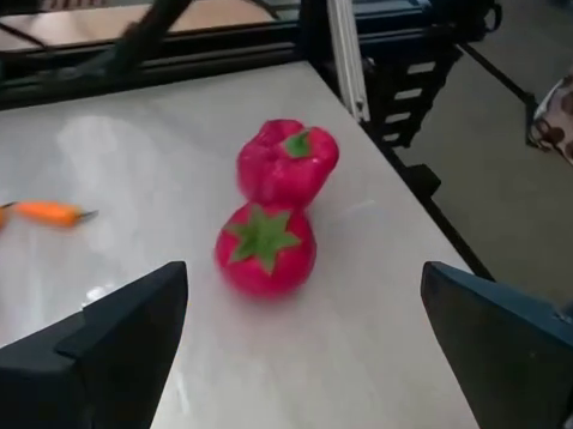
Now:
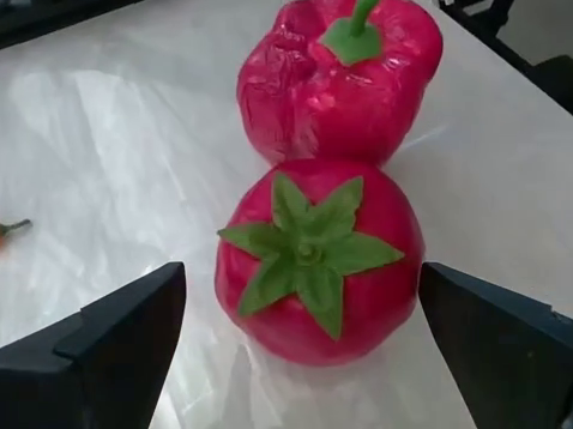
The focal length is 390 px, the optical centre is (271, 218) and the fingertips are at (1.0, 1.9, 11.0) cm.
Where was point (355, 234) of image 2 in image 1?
[284, 233]
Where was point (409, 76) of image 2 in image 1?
[320, 168]
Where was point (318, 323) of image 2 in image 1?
[263, 269]
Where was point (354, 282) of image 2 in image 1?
[280, 254]
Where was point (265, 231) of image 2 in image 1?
[243, 228]
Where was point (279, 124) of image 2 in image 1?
[256, 181]
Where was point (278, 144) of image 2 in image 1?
[254, 190]
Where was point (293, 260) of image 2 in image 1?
[255, 242]
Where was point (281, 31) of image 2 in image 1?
[263, 136]
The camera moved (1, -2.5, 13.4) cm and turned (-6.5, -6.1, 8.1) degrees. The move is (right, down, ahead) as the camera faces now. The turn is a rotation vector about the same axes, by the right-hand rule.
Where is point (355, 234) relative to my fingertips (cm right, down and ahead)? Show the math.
Same point in image 1: (284, 233)
Lens distortion: small
Without the rotation = (284, 233) rotated by (6.5, 6.1, -8.1) degrees = (325, 184)
Parallax in y = 184 - 234 = -50 px
Pixels from centre = 184 - 218 = -34 px
Depth = (focal length × move down - pixels from centre × move ahead) / parallax = (390 × (-2.5) - (-34) × 13.4) / (-50) = (-975 - (-455.6)) / (-50) = -519.4 / (-50) = 10.4 cm
Right of the camera = (x - centre x) × depth / focal length = (355 - 271) × 10.4 / 390 = 2.2 cm
Down from the camera = (y - centre y) × depth / focal length = (234 - 218) × 10.4 / 390 = 0.4 cm
Offset = (right, down, depth) - fingertips = (2.2, 0.4, 10.4) - (1.0, 1.9, 11.0) = (1.2, -1.5, -0.6) cm
If I closed now, would that point be between the fingertips? maybe
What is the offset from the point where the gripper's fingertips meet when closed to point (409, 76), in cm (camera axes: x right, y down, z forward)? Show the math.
Same point in image 1: (320, 168)
Lens distortion: small
Without the rotation = (320, 168) rotated by (6.5, 6.1, -8.1) degrees = (353, 111)
Parallax in x = 353 - 409 = -56 px
Pixels from centre = 353 - 271 = 82 px
Depth = (focal length × move right - pixels from centre × move ahead) / parallax = (390 × 1 - 82 × 13.4) / (-56) = (390 - 1098.8) / (-56) = -708.8 / (-56) = 12.7 cm
Right of the camera = (x - centre x) × depth / focal length = (409 - 271) × 12.7 / 390 = 4.5 cm
Down from the camera = (y - centre y) × depth / focal length = (76 - 218) × 12.7 / 390 = -4.6 cm
Offset = (right, down, depth) - fingertips = (4.5, -4.6, 12.7) - (1.0, 1.9, 11.0) = (3.5, -6.5, 1.7) cm
If I closed now, would that point be between the fingertips? no
